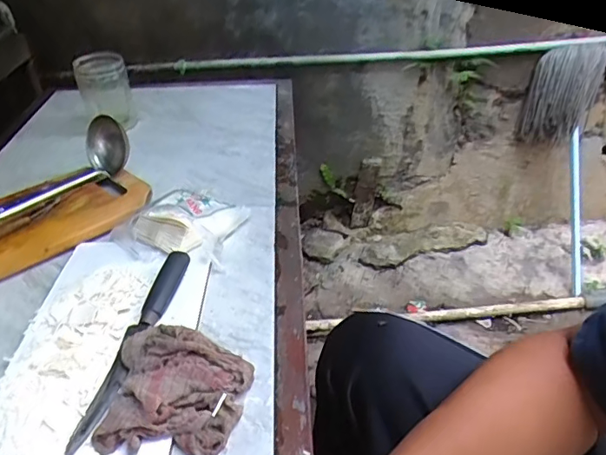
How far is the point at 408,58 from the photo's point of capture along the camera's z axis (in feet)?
4.052

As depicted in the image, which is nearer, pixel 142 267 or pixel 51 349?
pixel 51 349

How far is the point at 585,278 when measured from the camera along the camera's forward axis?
1.541m

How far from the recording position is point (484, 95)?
1491mm

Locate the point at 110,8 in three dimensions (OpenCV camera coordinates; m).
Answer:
(-0.467, -0.532, 1.232)

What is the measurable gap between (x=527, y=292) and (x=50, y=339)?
1.396 metres

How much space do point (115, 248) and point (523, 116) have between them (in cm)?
123.5

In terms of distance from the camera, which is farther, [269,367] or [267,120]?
[267,120]

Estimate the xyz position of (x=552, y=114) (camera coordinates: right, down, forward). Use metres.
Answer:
(0.657, -0.298, 1.336)

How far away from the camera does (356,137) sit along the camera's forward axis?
1516mm

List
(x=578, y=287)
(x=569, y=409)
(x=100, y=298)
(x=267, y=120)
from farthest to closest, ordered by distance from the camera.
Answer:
(x=578, y=287)
(x=267, y=120)
(x=100, y=298)
(x=569, y=409)

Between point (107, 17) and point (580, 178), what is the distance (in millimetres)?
1435

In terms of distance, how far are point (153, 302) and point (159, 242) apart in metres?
0.114

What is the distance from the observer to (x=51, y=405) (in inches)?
18.42

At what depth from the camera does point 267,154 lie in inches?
34.91

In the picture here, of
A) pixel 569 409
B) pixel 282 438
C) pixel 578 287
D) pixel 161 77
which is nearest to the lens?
pixel 569 409

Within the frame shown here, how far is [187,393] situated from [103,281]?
0.692 feet

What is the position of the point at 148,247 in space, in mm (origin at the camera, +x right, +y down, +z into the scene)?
(-200, 26, 656)

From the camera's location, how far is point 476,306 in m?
1.490

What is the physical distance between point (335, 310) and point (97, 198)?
35.12 inches

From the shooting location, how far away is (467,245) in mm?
1658

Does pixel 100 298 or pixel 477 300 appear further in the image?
pixel 477 300

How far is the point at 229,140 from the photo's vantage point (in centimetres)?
93.6
